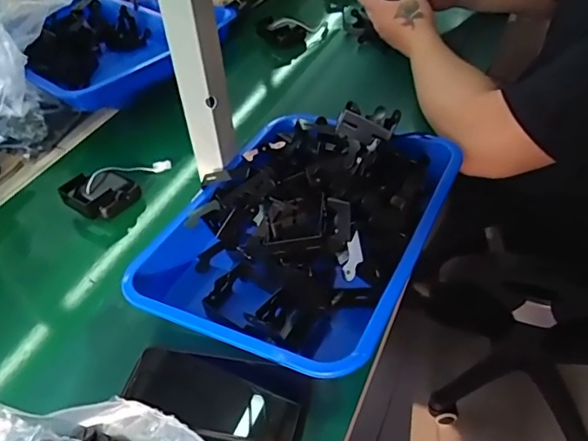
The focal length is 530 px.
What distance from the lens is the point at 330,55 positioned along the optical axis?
1.009 meters

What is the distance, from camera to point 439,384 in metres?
1.242

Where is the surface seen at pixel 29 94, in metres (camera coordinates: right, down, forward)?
(-0.401, -0.191, 0.806)

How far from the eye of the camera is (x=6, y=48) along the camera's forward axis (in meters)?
0.717

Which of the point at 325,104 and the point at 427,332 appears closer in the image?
the point at 325,104

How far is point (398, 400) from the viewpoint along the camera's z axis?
1.233 metres

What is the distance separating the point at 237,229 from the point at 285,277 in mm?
87

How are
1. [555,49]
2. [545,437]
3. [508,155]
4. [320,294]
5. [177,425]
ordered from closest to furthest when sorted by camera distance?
1. [177,425]
2. [320,294]
3. [508,155]
4. [555,49]
5. [545,437]

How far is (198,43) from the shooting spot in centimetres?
56.2

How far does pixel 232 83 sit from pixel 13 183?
47.7 centimetres

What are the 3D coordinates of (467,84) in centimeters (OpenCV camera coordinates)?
(21.9, -17.1, 66.8)

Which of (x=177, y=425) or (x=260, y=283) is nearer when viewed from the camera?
(x=177, y=425)

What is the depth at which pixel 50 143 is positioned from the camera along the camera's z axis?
805 mm

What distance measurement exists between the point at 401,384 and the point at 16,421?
3.263 feet

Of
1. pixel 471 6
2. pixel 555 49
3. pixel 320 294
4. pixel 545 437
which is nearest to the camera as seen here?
pixel 320 294

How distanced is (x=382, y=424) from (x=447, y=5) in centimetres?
89.7

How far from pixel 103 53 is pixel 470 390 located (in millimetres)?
1040

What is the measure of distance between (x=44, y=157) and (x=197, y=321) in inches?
18.17

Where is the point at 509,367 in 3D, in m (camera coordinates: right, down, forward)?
(0.493, 0.336, 1.197)

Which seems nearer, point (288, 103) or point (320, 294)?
point (320, 294)

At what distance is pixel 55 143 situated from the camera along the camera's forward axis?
0.810 m

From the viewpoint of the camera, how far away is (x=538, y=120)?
33.18 inches

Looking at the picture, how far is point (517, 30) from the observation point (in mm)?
1116
